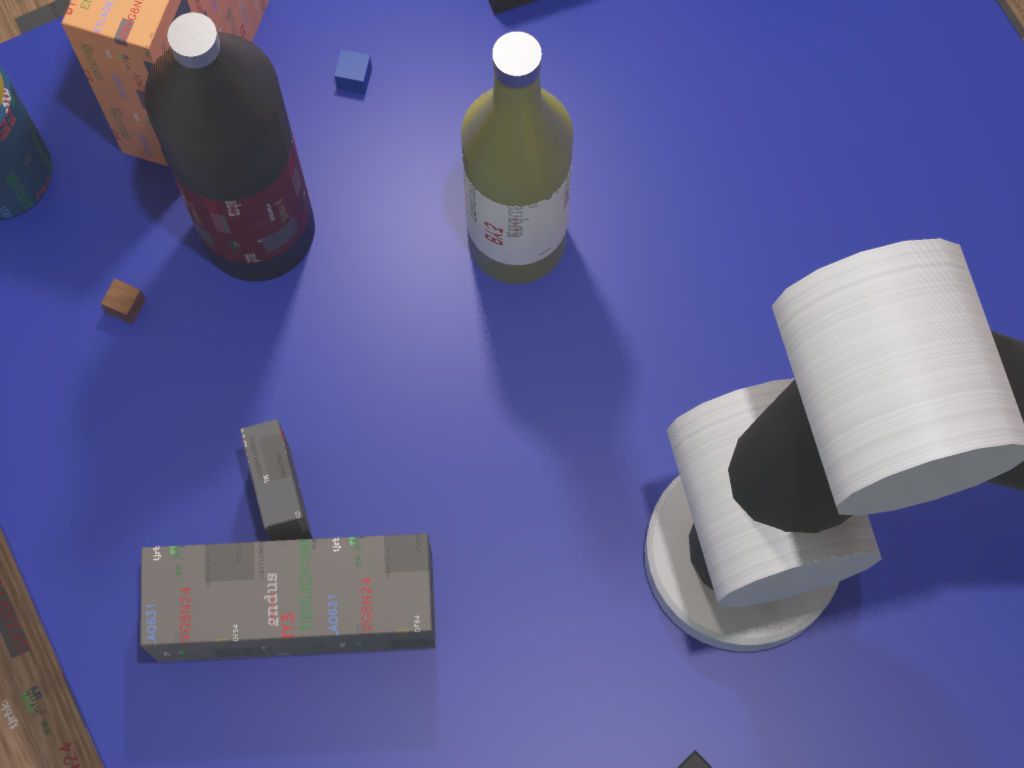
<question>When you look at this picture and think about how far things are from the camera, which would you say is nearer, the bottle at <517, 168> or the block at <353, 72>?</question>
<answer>bottle</answer>
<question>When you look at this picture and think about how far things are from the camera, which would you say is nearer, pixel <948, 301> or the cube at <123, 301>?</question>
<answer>pixel <948, 301></answer>
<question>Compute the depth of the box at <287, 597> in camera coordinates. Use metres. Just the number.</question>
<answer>1.30</answer>
